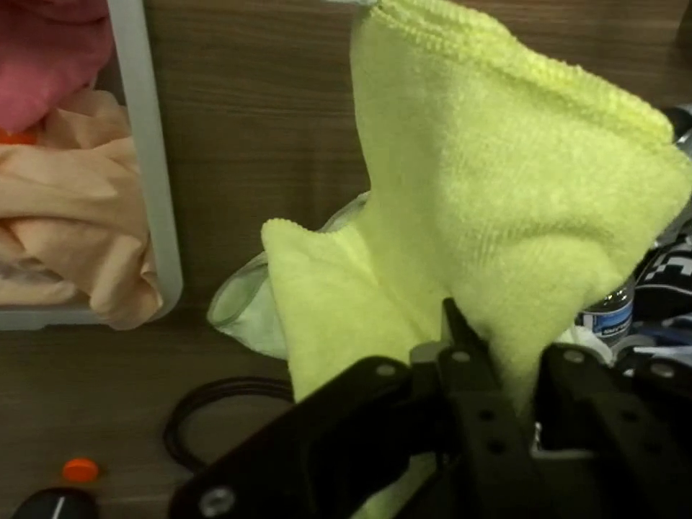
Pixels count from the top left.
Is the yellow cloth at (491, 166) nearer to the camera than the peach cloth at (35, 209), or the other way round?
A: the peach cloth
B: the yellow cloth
B
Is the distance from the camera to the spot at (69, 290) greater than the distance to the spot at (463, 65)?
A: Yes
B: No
A
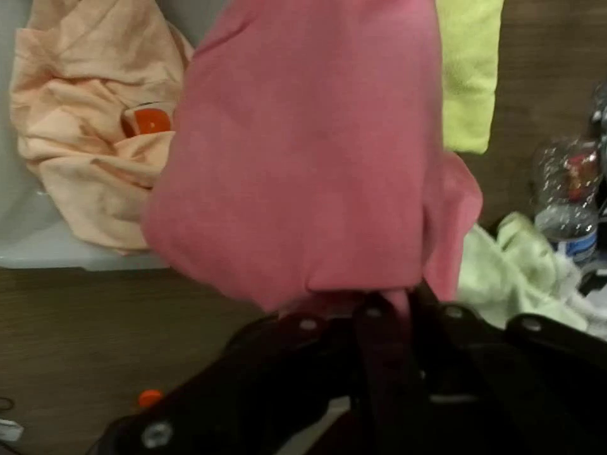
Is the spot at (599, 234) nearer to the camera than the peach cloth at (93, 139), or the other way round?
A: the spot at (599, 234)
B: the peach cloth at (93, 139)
B
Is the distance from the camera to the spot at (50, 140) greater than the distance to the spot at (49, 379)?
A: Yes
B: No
B
